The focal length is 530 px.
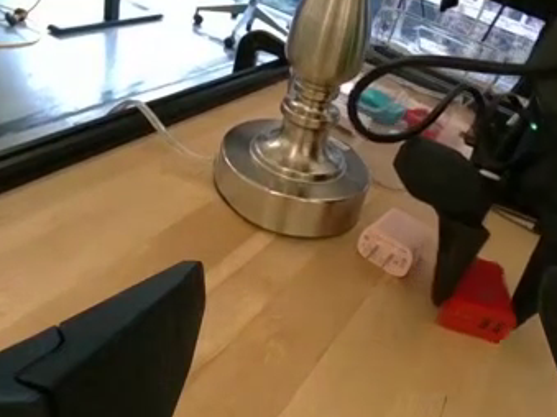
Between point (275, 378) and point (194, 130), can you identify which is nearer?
point (275, 378)

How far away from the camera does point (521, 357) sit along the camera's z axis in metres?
0.356

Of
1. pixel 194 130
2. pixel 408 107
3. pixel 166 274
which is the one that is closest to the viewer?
pixel 166 274

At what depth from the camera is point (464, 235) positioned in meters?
0.324

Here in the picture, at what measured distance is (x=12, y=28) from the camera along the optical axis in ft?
9.033

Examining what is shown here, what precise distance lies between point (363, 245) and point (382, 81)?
1.303ft

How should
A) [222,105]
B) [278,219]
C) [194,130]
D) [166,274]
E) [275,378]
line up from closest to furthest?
[166,274], [275,378], [278,219], [194,130], [222,105]

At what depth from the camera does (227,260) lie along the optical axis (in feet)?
1.223

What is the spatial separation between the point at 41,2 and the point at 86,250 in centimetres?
322.9

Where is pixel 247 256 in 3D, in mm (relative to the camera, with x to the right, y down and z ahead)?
(-21, 34, 380)

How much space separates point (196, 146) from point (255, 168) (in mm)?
98

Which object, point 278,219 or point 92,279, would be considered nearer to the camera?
point 92,279

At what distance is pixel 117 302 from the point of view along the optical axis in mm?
87

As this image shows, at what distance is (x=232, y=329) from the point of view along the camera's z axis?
32.4 centimetres

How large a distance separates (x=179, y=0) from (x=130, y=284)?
354.7 cm

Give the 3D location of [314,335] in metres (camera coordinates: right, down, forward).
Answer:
(0.023, 0.080, 0.334)

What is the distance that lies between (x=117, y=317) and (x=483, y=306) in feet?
1.027

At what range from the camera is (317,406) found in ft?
0.959

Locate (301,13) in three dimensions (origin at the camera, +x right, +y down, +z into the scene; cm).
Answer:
(1.7, -13.5, 36.4)

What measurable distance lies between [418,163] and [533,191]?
74 mm

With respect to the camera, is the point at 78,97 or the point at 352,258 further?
the point at 78,97

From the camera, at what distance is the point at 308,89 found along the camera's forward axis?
0.391 meters

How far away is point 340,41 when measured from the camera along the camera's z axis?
14.14 inches
